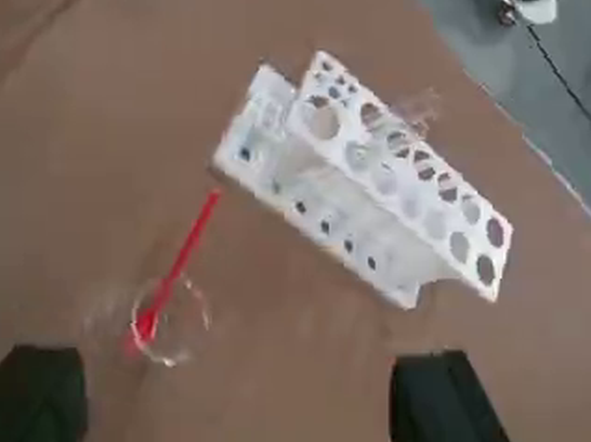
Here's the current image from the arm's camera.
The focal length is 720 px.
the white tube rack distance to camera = 0.474 m
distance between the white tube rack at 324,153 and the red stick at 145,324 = 0.160 m
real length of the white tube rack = 0.244 m
